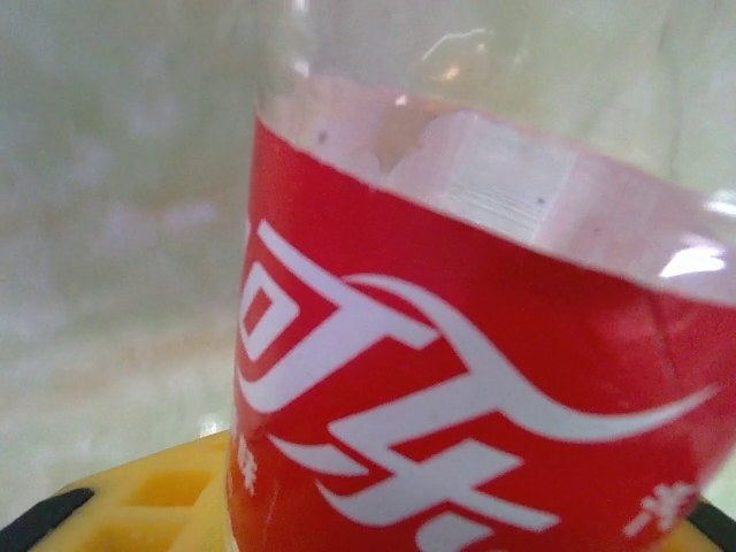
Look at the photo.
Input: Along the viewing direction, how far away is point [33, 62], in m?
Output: 0.133 meters
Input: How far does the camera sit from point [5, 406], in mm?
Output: 150 millimeters
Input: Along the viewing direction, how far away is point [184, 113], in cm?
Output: 14.0 centimeters
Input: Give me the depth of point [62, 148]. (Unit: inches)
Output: 5.4 inches
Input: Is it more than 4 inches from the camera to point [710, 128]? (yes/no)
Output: Yes
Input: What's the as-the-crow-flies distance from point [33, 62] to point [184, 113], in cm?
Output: 4.5 centimeters
